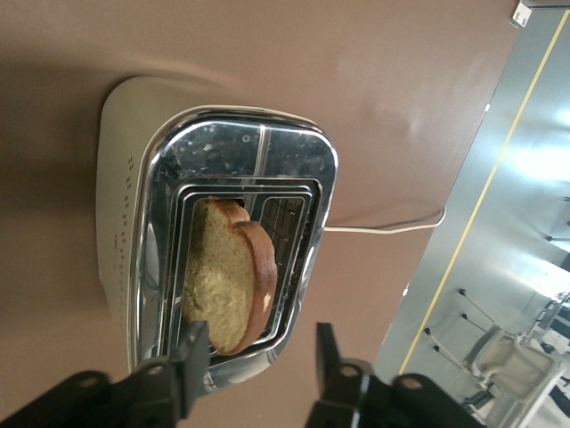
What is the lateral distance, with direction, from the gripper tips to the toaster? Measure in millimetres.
Left 51mm.
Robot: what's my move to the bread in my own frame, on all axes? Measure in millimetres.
Left 26mm, up 9mm, forward 66mm.
